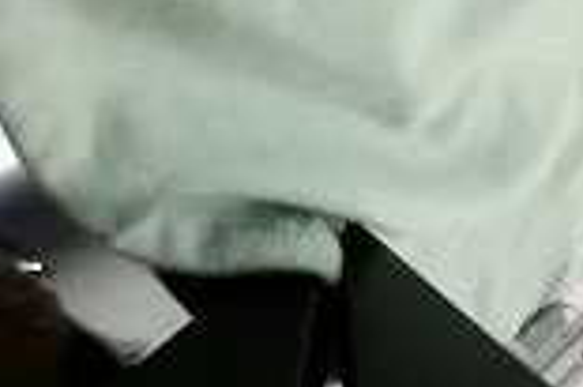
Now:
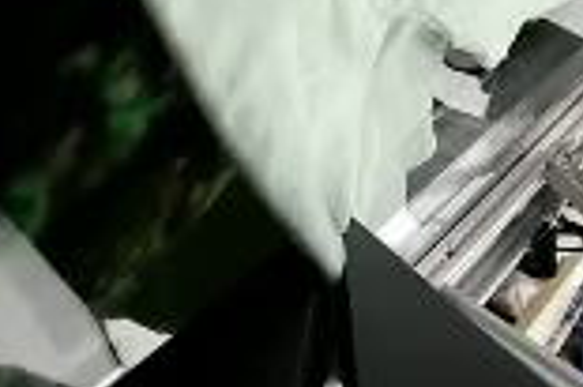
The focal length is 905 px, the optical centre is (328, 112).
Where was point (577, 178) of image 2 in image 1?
out of view
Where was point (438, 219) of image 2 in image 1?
[572, 324]
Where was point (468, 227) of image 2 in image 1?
out of view
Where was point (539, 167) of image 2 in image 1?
out of view
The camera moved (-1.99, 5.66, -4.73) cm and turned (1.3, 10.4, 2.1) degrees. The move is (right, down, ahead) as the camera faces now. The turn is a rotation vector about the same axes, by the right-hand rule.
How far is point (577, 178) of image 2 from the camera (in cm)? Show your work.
In image 1: out of view, so can't triangulate
Estimated depth ≈ 67.1 cm
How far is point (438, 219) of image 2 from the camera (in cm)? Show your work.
In image 1: (572, 324)
Lens distortion: small
With the camera's turn undone = (572, 324) rotated by (-1.3, -10.4, -2.1) degrees = (411, 333)
Parallax in y = 333 - 219 = 114 px
Pixels from centre = 333 - 112 = 221 px
Depth = (focal length × move down - pixels from centre × move ahead) / parallax = (905 × 5.66 - 221 × (-4.73)) / 114 = (5122.3 - (-1045.33)) / 114 = 6167.63 / 114 = 54.1 cm
